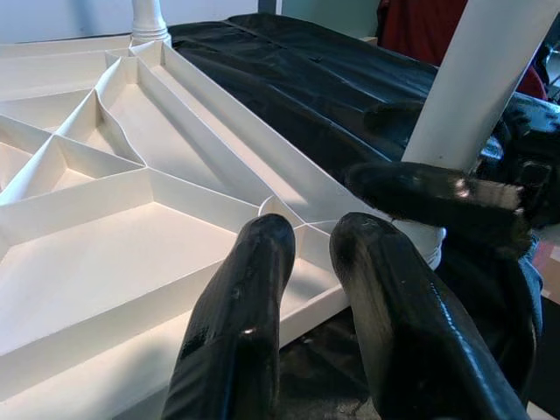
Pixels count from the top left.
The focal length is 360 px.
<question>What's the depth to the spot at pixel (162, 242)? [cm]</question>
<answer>21.1 centimeters, roughly.</answer>
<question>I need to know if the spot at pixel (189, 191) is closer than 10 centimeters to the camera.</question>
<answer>No</answer>
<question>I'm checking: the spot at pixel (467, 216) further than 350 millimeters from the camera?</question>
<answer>No</answer>
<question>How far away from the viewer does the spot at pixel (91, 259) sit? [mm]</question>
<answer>Roughly 201 millimeters from the viewpoint.</answer>
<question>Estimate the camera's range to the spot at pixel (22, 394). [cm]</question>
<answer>Maybe 14.1 centimeters.</answer>
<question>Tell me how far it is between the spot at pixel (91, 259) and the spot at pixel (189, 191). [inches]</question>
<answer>2.7 inches or so.</answer>
